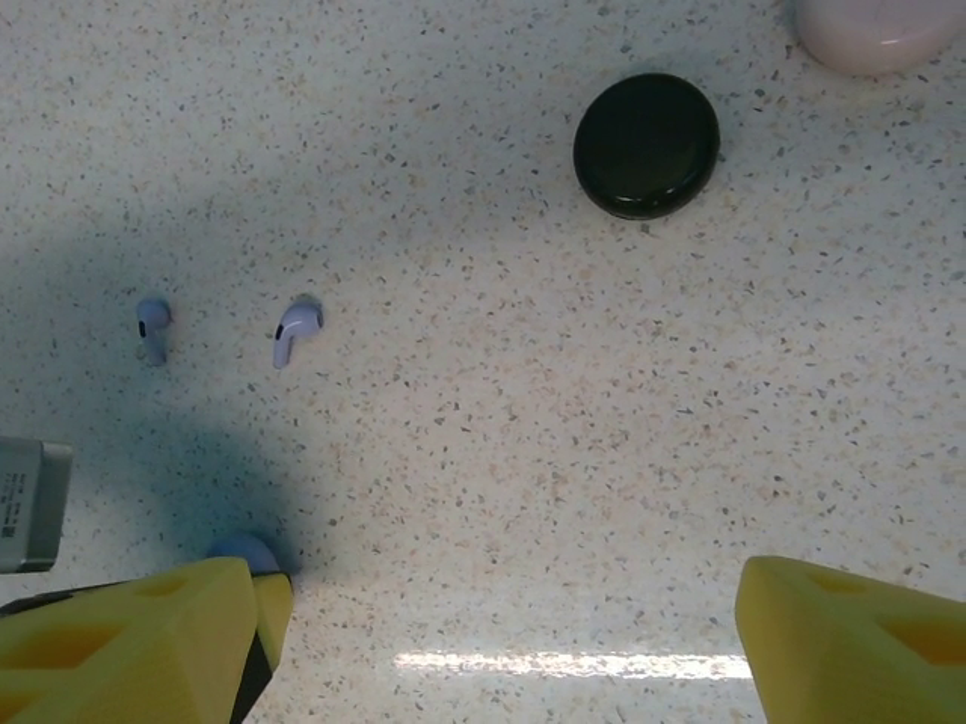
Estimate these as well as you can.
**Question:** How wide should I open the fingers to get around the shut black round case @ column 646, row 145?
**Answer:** Maybe 4.9 cm.

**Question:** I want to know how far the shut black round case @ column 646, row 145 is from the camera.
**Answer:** Its depth is about 19.8 cm.

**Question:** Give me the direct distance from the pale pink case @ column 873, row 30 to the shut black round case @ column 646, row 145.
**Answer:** Just about 7.1 cm.

